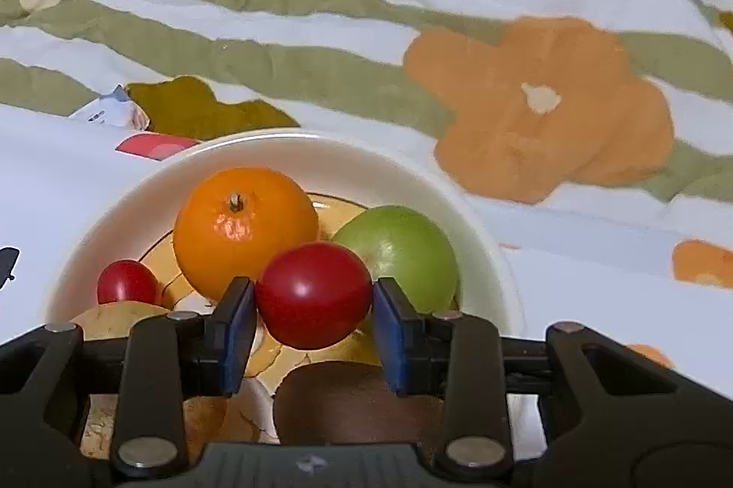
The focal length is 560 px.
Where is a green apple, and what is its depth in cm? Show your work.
Location: (398, 243)
Opposite edges: (362, 212), (452, 297)
Span in the image = √((452 − 362)² + (297 − 212)²) = 124 px
Real span ≈ 4.8 cm
Depth = focal length × real span ÷ span in the image = 560 × 4.8 ÷ 124 = 21.7 cm
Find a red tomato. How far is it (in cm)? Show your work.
Location: (315, 291)
Opposite edges: (263, 320), (366, 269)
Span in the image = √((366 − 263)² + (320 − 269)²) = 115 px
Real span ≈ 3.0 cm
Depth = focal length × real span ÷ span in the image = 560 × 3.0 ÷ 115 = 14.6 cm
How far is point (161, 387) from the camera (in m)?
0.07
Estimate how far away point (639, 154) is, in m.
0.46
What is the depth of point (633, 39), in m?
0.52
